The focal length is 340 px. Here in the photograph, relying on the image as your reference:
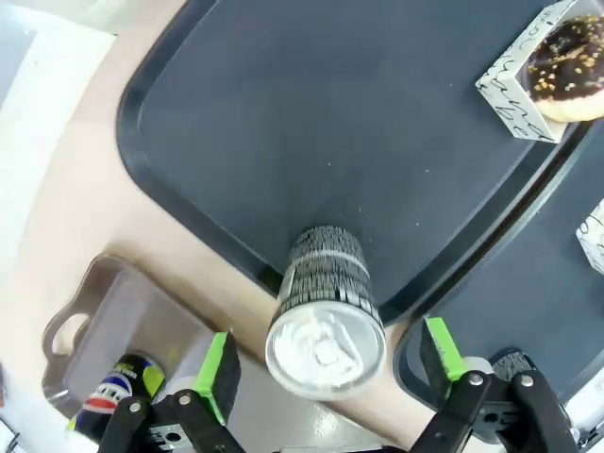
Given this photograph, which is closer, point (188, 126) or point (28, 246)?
point (188, 126)

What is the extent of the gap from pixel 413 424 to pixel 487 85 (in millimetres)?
318

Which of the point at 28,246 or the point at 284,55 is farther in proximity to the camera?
the point at 28,246

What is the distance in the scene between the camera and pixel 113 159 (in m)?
0.23

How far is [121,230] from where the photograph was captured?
0.25 meters

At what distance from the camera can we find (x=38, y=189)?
0.766ft

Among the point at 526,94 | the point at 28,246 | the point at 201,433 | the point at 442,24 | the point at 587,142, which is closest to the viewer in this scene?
the point at 201,433

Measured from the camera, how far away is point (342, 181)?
227 millimetres

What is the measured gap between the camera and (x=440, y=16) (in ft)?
0.60

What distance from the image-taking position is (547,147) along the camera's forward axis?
0.689 ft

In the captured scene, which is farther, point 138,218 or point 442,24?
point 138,218

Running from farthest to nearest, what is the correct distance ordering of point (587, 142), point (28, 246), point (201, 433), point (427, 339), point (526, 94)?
1. point (28, 246)
2. point (587, 142)
3. point (526, 94)
4. point (427, 339)
5. point (201, 433)

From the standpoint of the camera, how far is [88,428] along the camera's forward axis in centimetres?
18.6

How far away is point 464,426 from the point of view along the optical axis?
0.07 meters

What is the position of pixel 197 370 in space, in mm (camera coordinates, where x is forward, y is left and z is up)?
(289, 103, -117)

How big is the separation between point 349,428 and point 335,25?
0.35 m

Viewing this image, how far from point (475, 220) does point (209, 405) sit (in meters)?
0.22

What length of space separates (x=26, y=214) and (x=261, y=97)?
0.806ft

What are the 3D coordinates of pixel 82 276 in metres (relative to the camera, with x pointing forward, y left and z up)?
(0.261, 0.205, -0.029)

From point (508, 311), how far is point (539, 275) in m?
0.04

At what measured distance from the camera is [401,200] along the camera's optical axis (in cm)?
23.0

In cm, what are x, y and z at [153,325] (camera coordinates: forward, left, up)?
(27.3, 13.7, -7.2)

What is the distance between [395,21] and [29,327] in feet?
1.51
